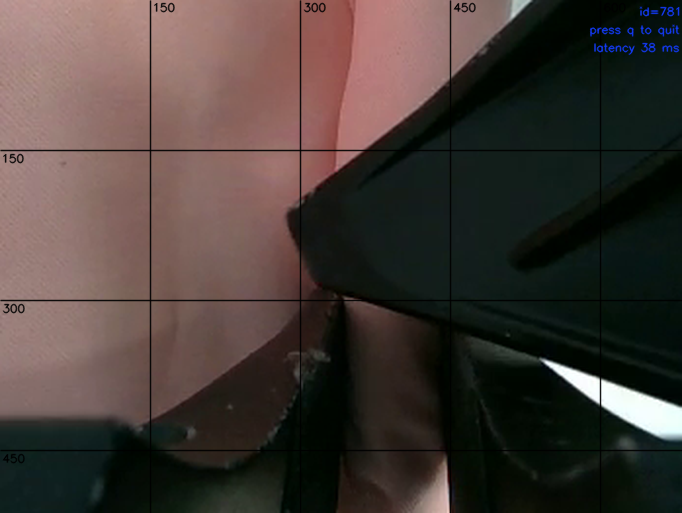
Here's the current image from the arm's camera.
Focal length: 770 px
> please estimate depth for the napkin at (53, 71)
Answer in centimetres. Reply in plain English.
It's about 11.3 cm away.
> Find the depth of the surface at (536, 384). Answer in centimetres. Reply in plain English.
It's 9.3 cm away.
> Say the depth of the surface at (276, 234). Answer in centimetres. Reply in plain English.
It's roughly 14.2 cm from the lens.
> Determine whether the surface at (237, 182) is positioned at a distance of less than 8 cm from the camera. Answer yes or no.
no
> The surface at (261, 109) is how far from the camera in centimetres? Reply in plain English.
Depth: 13.6 cm.
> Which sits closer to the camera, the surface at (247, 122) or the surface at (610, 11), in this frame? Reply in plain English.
The surface at (610, 11), I think.
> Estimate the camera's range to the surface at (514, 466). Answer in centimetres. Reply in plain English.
Maybe 6.7 cm.
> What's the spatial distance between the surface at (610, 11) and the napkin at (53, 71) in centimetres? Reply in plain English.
I get 7.8 cm.
